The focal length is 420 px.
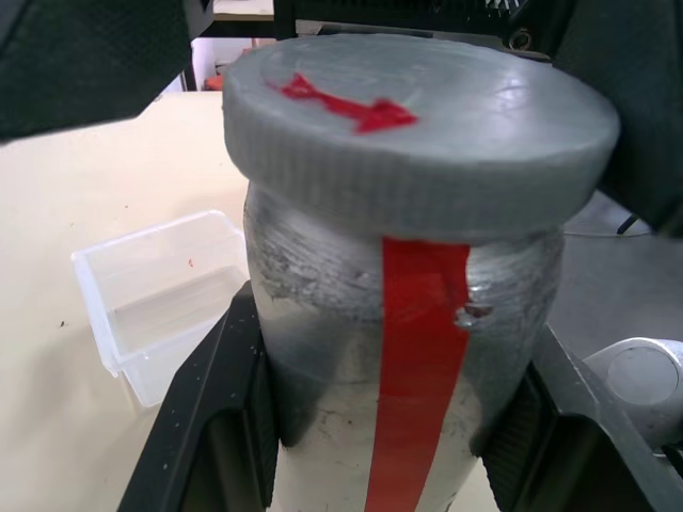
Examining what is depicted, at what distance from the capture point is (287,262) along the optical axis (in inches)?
2.22

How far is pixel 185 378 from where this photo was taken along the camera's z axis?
0.06 metres

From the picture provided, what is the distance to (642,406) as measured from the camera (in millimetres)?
354

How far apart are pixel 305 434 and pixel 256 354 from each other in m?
0.02

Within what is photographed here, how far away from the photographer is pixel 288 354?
6.1cm

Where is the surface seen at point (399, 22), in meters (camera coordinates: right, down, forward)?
(0.013, -0.052, 0.092)

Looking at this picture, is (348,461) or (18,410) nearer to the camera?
(348,461)

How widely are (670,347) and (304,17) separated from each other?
401 millimetres

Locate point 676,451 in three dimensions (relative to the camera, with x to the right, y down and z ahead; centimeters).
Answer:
(26.6, 15.5, 32.9)

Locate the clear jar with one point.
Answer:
[406,363]

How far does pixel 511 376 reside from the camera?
61 millimetres

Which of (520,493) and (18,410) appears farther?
(18,410)

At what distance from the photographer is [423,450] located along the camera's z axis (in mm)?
64

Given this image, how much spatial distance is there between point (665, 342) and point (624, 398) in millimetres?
62

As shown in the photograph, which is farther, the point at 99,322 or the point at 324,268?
the point at 99,322

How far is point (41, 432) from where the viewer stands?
209 millimetres

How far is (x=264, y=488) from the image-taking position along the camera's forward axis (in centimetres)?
6.7

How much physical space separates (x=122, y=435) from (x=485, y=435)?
7.95 inches
